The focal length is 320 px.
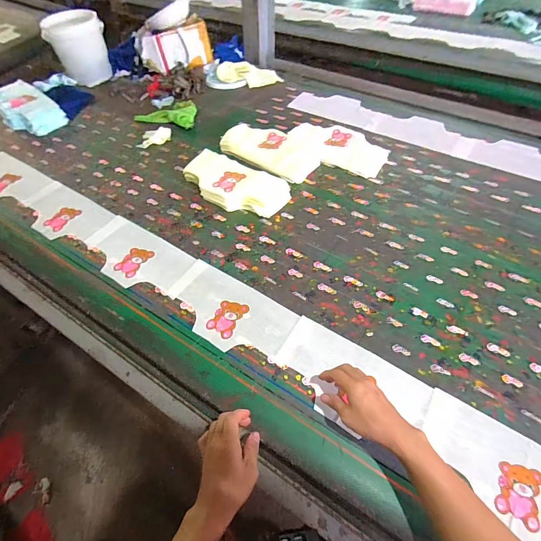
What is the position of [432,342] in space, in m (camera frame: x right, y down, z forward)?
(0.317, 0.143, 0.623)

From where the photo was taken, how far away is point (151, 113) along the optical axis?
114.1 cm

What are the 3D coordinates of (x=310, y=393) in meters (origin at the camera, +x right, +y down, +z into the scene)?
(0.072, 0.225, 0.565)

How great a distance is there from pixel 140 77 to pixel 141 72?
0.021 metres

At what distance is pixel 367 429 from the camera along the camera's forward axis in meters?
0.436

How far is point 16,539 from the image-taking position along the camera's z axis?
1139mm

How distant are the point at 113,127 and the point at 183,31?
0.454 metres

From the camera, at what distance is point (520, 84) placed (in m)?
1.489

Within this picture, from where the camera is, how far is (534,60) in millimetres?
1421

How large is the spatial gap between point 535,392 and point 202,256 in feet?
2.323

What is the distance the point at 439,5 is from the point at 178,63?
1.361 m

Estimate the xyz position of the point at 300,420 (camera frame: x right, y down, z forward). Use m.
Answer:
(0.051, 0.262, 0.540)

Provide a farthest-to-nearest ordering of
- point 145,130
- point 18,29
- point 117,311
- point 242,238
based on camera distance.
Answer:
1. point 18,29
2. point 145,130
3. point 242,238
4. point 117,311

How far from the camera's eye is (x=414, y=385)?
1.860 feet

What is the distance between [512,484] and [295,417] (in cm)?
34.3

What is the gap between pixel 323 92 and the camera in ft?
4.080

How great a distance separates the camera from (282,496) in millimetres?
486

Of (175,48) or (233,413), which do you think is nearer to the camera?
(233,413)

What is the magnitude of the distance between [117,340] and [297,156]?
2.287 ft

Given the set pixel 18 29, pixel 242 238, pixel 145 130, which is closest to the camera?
pixel 242 238

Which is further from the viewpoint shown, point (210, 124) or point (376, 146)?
point (210, 124)

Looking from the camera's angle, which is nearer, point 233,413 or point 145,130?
point 233,413

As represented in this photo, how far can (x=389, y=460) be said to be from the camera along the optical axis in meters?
0.489
